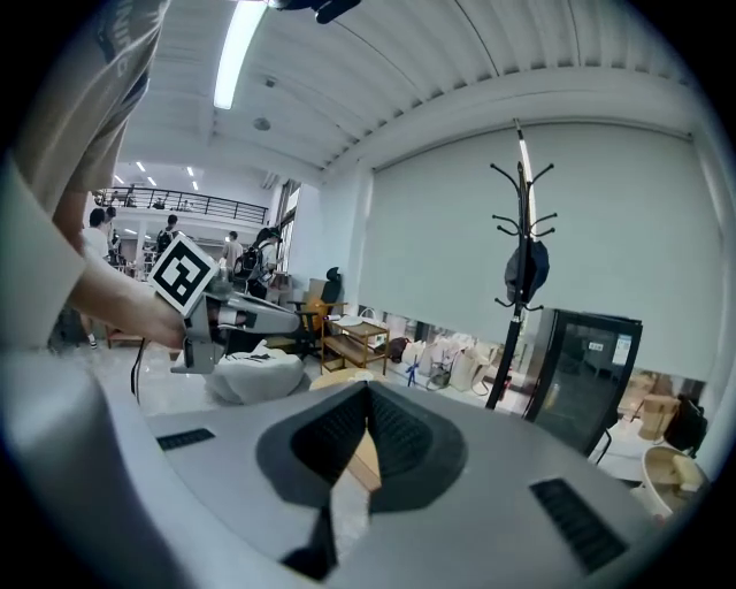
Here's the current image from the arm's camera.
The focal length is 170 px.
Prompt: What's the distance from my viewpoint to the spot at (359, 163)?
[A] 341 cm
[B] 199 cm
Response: [B] 199 cm

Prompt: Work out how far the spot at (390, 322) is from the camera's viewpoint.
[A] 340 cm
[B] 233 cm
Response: [B] 233 cm

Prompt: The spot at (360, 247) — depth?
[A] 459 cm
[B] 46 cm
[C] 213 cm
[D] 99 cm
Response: [C] 213 cm

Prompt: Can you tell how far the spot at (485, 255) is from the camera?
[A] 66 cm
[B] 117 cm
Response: [B] 117 cm

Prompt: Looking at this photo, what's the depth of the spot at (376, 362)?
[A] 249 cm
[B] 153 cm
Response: [B] 153 cm

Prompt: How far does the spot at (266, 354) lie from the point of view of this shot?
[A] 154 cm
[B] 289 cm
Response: [A] 154 cm

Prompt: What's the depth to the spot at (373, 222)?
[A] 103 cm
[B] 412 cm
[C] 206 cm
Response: [C] 206 cm

